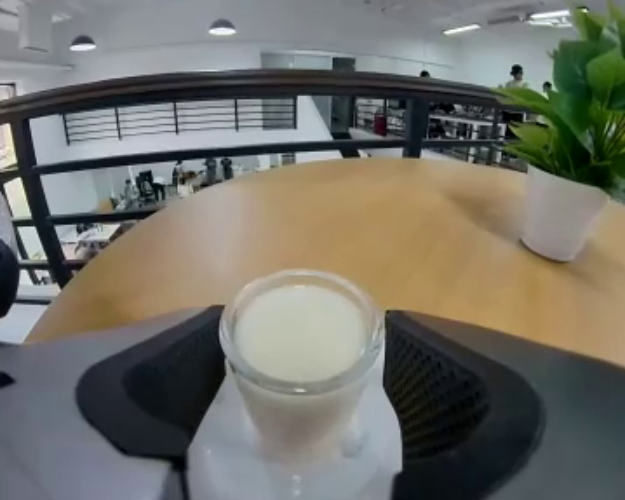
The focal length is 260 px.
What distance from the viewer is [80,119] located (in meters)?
4.110

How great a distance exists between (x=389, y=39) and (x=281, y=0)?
2617 mm

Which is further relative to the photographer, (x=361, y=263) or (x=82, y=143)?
(x=82, y=143)

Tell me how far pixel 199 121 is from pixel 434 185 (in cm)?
590.7

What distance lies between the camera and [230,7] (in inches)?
144.48

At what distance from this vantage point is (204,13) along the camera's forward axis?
3620 millimetres

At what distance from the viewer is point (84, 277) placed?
0.217m

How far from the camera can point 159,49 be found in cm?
386.2

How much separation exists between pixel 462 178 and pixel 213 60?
5.784m

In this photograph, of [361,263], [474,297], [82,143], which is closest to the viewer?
[474,297]

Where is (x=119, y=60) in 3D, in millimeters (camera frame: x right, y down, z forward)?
(-4084, -3720, 3745)

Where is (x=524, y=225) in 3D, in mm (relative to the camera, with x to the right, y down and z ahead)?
(269, -19, 285)

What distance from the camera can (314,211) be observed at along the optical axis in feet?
1.199

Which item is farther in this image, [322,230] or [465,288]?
[322,230]

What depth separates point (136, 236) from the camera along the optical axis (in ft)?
0.956

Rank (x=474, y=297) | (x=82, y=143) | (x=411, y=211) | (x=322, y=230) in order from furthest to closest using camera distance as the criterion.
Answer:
(x=82, y=143)
(x=411, y=211)
(x=322, y=230)
(x=474, y=297)

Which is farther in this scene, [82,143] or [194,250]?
[82,143]

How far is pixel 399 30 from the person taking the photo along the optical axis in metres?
4.569

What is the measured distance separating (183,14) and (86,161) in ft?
18.158

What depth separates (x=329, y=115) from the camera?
5162 millimetres

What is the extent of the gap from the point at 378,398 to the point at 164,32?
634.2cm

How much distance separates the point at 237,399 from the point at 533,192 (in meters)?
0.350

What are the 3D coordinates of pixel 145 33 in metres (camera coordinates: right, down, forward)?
(-3.432, -4.158, 3.566)
